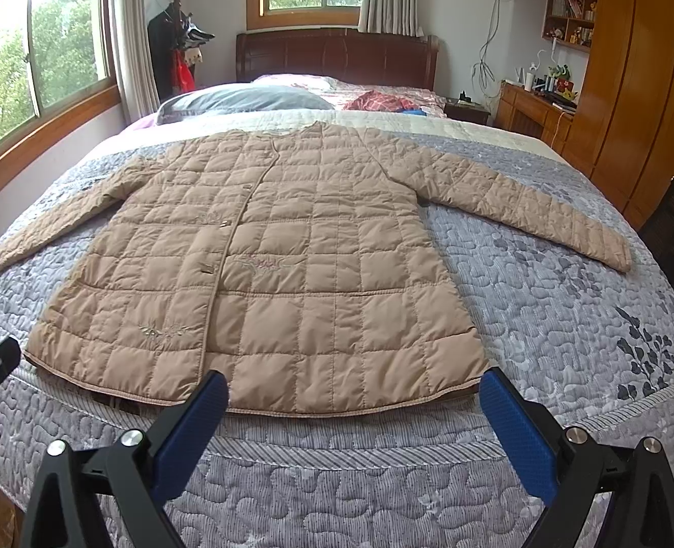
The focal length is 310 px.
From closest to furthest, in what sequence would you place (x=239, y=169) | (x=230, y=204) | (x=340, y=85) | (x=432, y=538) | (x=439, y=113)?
(x=432, y=538) < (x=230, y=204) < (x=239, y=169) < (x=439, y=113) < (x=340, y=85)

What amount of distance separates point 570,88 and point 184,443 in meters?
3.441

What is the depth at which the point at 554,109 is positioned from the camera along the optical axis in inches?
64.76

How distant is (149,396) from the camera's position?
0.717 ft

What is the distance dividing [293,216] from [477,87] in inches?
118.17

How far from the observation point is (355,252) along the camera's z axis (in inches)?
13.51

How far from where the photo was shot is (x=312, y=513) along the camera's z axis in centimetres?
17.8

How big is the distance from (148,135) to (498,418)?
102.3 centimetres

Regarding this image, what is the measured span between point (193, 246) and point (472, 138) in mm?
690

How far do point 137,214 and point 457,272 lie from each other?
452mm

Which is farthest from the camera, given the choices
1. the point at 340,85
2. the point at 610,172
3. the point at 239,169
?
the point at 340,85

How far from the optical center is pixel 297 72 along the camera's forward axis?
239.2cm

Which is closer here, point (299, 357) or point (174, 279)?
point (299, 357)

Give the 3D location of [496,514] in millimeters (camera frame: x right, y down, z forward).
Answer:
(122, 188, 167)

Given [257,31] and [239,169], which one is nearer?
[239,169]

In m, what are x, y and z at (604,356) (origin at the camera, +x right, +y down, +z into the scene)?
(0.311, 0.094, 0.258)

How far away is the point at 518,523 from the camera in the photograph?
0.157 meters

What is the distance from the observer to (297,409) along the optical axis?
226 mm

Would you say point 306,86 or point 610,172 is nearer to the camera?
point 610,172

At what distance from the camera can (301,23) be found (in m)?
2.156

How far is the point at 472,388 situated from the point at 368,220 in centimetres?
23.0

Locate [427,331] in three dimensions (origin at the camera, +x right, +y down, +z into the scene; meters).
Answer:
(0.080, 0.051, 0.268)

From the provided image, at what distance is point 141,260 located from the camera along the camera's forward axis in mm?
331
